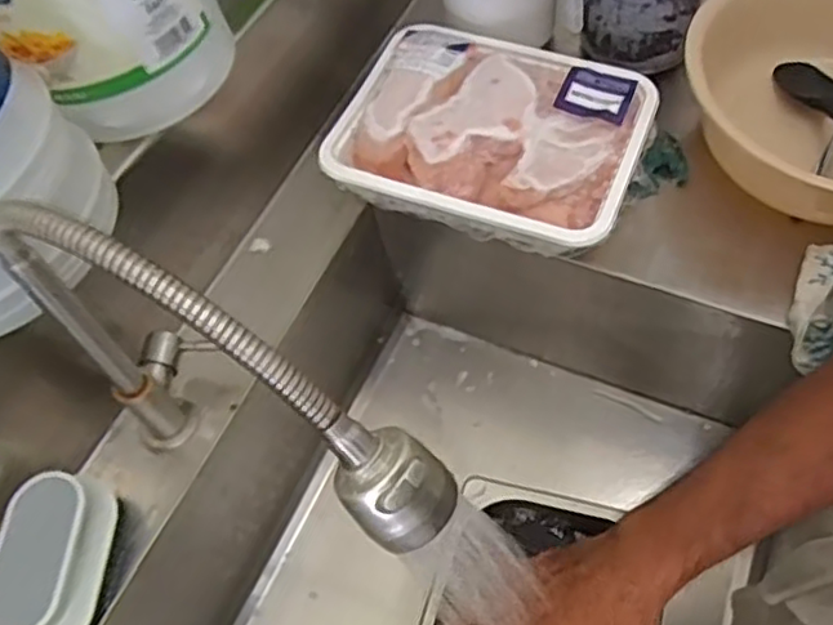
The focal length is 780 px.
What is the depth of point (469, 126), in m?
0.66
